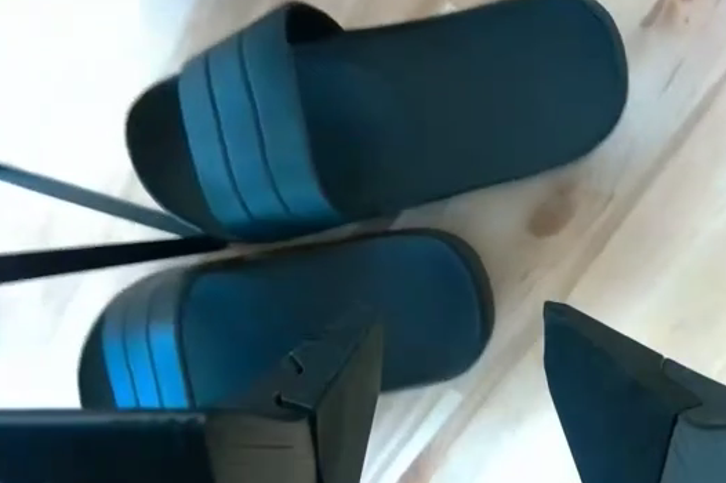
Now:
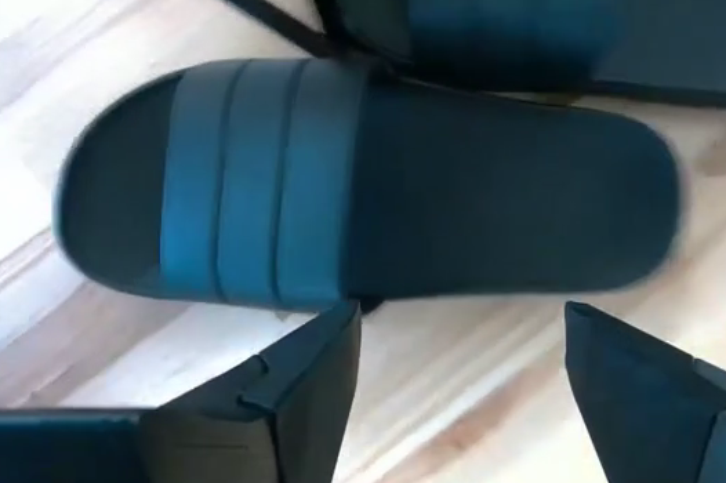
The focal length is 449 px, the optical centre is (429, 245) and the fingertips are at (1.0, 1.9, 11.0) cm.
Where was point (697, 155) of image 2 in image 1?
[526, 221]
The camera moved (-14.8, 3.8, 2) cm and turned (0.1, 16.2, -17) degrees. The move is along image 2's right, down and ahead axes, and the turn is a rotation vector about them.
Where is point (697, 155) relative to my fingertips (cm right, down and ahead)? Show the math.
Same point in image 1: (526, 221)
Lens distortion: small
With the camera's turn undone = (526, 221) rotated by (-0.1, -16.2, 17) degrees = (402, 233)
Disparity in x = 402 - 697 = -295 px
Pixels from centre = 402 - 429 = -27 px
Depth = (focal length · move right - pixels from centre · move ahead) / disparity = (449 · (-14.8) - (-27) · 2) / (-295) = (-6645.2 - (-54)) / (-295) = -6591.2 / (-295) = 22.3 cm
Right of the camera = (x - centre x) · depth / focal length = (697 - 429) · 22.3 / 449 = 13.3 cm
Down from the camera = (y - centre y) · depth / focal length = (155 - 245) · 22.3 / 449 = -4.5 cm
From the fingertips = (right, down, depth) - fingertips = (13.3, -4.5, 22.3) - (1.0, 1.9, 11.0) = (12.3, -6.4, 11.3) cm
If I closed now, would that point be between the fingertips? no
